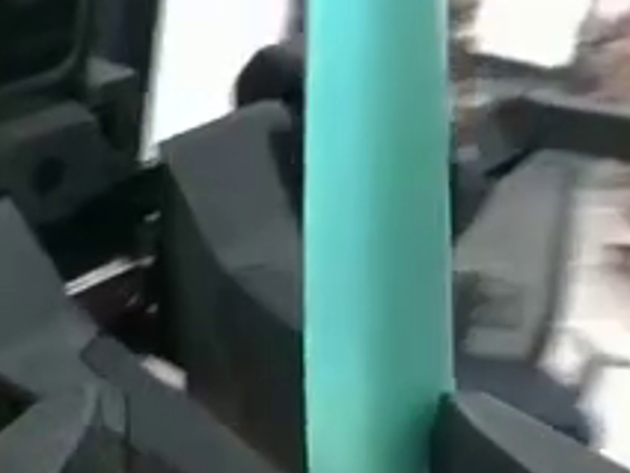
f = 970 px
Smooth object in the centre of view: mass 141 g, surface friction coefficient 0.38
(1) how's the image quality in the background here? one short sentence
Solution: The background is blurry, with some blown-out bright patches.
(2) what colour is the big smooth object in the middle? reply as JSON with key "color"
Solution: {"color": "teal"}
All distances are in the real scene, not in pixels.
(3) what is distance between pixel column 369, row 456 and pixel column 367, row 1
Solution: 5 cm
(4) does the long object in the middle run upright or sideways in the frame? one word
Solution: Upright
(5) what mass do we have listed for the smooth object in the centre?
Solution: 141 g
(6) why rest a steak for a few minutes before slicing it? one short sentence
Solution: Resting helps the meat hold on to more of its juices when cut.
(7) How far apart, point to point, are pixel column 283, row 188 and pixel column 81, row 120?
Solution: 4 cm
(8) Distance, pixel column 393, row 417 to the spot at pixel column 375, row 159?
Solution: 3 cm
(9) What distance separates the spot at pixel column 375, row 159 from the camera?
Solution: 9 cm
